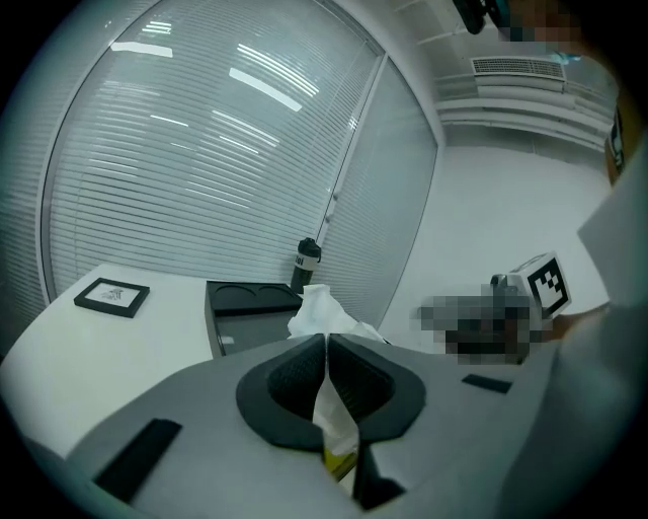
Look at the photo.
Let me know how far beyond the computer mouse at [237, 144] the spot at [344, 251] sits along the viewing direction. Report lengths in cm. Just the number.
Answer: Not in view.
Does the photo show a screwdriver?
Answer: No.
From the camera, how far is the spot at [448, 156] (cm)? Just the number.
Answer: 117.7
Where in the image can you see any paper?
Answer: [321, 312]
